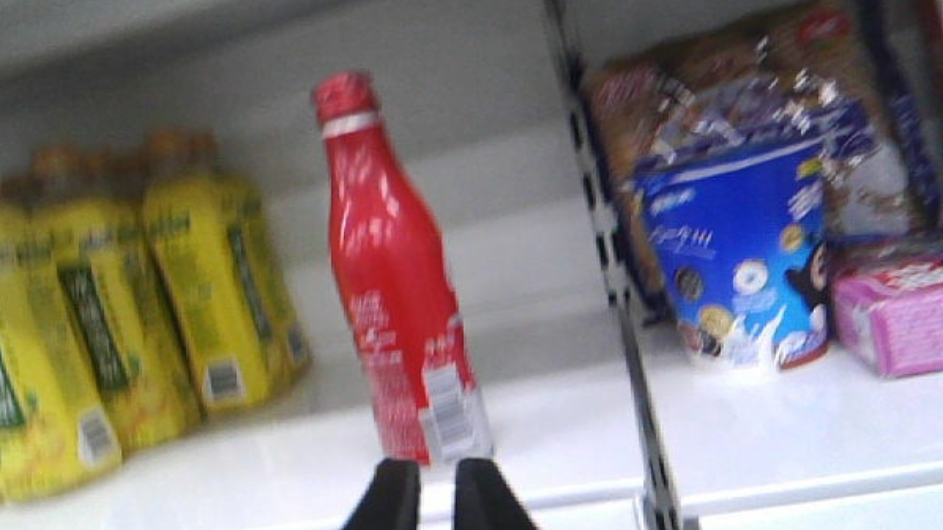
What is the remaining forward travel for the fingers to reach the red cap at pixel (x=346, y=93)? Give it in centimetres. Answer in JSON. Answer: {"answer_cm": 24.1}
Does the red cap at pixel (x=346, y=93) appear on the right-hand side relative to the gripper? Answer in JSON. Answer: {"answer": false}
